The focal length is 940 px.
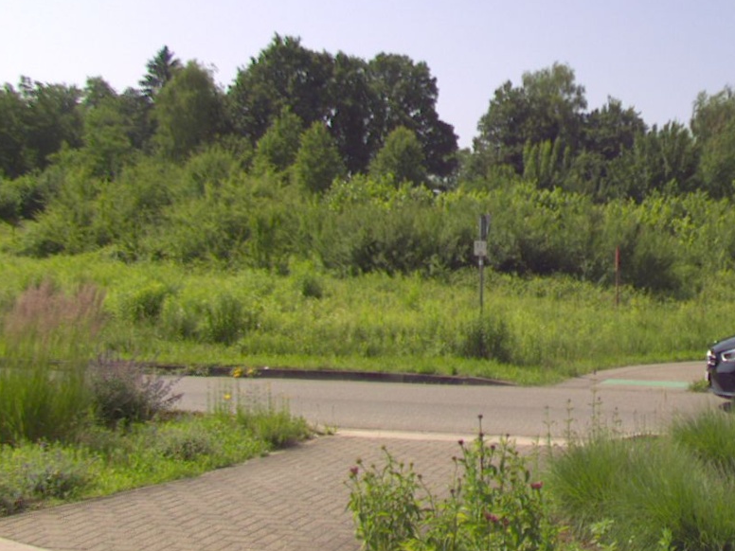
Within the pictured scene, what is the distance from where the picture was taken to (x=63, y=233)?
35.3 m

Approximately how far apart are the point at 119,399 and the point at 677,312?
699 inches

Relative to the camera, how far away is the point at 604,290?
85.5 ft

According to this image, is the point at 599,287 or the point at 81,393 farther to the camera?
the point at 599,287

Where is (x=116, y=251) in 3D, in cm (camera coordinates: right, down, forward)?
(-840, -80, 3496)

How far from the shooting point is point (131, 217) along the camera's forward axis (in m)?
39.1

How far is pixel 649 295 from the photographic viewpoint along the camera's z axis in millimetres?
24997

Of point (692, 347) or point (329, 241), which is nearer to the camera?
point (692, 347)

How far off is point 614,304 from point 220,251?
13913mm

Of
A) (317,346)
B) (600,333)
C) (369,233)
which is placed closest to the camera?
(317,346)

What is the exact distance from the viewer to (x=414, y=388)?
45.0 ft

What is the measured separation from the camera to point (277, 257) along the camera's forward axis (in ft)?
112

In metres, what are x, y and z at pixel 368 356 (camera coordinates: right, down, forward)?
(0.07, 1.38, 16.85)

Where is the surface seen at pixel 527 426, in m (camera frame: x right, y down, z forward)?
(1.62, 1.49, 9.42)

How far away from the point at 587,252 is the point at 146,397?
63.1ft

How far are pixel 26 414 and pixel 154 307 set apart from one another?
12.3 metres

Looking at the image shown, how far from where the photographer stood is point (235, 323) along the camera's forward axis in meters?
18.9

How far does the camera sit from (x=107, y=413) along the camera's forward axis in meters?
9.36

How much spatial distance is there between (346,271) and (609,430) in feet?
63.5

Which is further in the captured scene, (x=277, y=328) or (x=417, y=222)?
(x=417, y=222)

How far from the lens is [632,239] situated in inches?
1013

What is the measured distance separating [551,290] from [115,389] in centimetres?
1764

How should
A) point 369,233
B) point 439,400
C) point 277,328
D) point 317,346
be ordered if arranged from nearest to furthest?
point 439,400 < point 317,346 < point 277,328 < point 369,233
